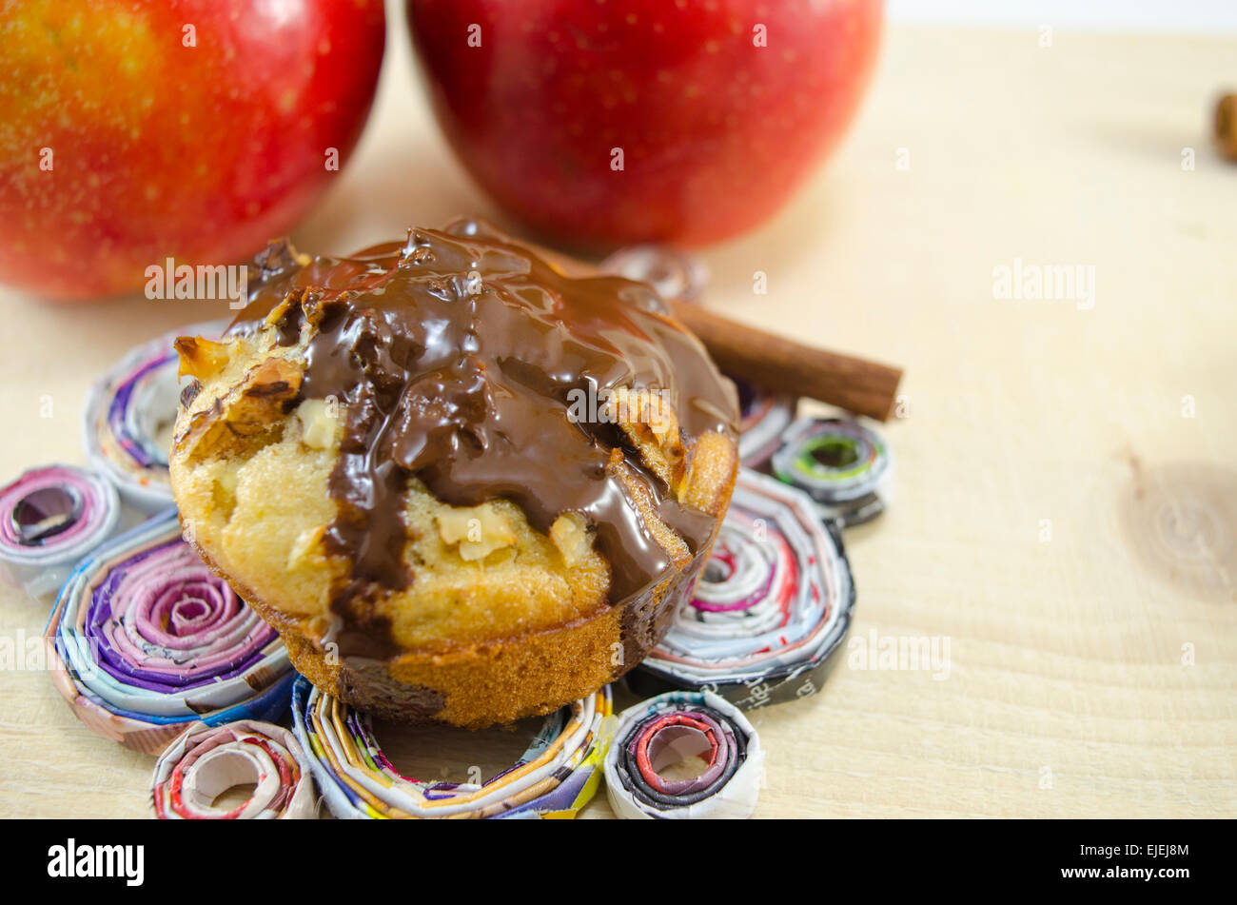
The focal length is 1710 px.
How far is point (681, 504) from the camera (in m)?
0.224
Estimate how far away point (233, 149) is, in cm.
27.5
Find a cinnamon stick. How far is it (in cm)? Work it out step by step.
Pixel: (793, 363)
Endpoints: (672, 309), (892, 401)
Span in the image = √((892 − 672)² + (401 − 309)²) = 238 px
Physical span ≈ 3.8 cm
Distance from the camera = focal length × physical span ÷ span in the image = 1710 × 3.8 ÷ 238 = 27.3 cm
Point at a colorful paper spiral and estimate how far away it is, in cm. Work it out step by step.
Pixel: (403, 796)
Endpoints: (309, 761), (598, 772)
Span in the image = √((598 − 309)² + (772 − 761)²) = 289 px
Physical span ≈ 3.7 cm
Distance from the camera = focal length × physical span ÷ span in the image = 1710 × 3.7 ÷ 289 = 21.9 cm
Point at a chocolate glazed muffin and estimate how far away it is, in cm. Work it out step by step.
Pixel: (453, 472)
Endpoints: (176, 428), (720, 517)
Span in the image = √((720 − 176)² + (517 − 428)²) = 551 px
Physical span ≈ 6.9 cm
Distance from the camera = focal length × physical span ÷ span in the image = 1710 × 6.9 ÷ 551 = 21.4 cm
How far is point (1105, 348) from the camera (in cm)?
30.2
